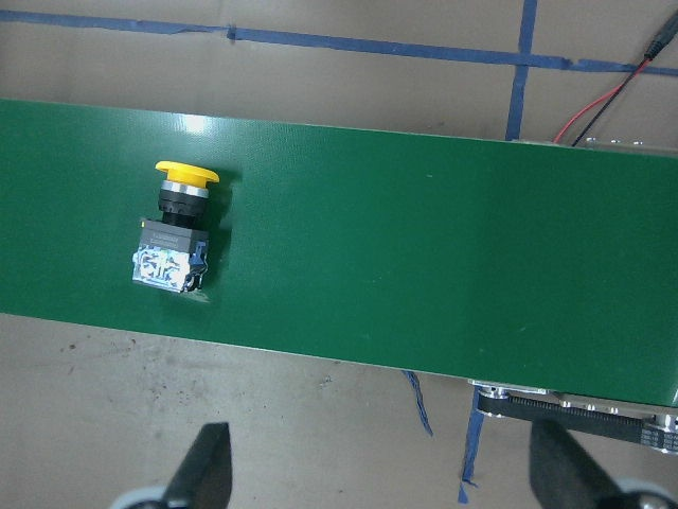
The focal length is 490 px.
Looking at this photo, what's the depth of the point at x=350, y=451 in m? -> 0.382 m
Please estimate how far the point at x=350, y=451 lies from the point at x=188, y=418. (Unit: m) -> 0.132 m
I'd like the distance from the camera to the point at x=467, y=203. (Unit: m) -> 0.314 m
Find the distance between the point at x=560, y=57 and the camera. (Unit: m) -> 0.380 m
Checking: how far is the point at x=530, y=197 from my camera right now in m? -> 0.309 m
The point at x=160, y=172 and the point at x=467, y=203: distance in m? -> 0.207 m
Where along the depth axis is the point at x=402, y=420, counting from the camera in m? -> 0.379 m
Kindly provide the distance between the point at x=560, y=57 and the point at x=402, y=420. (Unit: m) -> 0.306 m
